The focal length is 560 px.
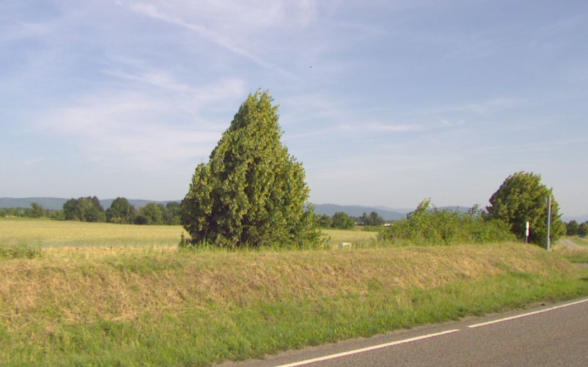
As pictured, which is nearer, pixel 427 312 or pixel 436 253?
pixel 427 312

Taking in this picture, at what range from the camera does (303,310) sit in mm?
9710

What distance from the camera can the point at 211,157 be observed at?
20616 mm

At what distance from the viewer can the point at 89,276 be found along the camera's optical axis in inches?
317

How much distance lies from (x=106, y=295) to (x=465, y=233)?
61.4 ft

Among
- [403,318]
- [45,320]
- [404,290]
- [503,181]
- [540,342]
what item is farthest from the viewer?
[503,181]

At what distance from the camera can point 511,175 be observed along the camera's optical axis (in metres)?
50.4

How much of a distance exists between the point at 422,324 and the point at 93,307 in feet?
19.4

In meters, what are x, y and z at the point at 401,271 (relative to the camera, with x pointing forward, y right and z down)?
(13.88, 2.61, 2.09)

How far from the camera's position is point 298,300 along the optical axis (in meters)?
10.1

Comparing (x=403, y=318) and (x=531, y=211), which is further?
(x=531, y=211)

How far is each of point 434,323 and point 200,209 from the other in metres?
10.2

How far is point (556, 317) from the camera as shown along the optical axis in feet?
37.5

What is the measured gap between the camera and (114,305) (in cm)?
772

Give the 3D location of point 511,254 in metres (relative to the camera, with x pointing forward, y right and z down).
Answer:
(20.42, 7.57, 2.44)

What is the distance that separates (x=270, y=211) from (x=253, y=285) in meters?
8.14

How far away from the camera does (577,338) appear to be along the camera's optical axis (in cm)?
894

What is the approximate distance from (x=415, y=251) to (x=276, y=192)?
16.5ft

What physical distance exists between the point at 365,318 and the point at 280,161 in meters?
10.2

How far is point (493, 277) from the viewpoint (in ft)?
54.2

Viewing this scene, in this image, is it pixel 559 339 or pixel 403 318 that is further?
pixel 403 318

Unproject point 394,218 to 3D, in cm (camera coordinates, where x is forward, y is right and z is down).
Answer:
(2261, 390, 135)

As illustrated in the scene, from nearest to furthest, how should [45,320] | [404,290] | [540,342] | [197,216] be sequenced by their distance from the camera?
[45,320]
[540,342]
[404,290]
[197,216]
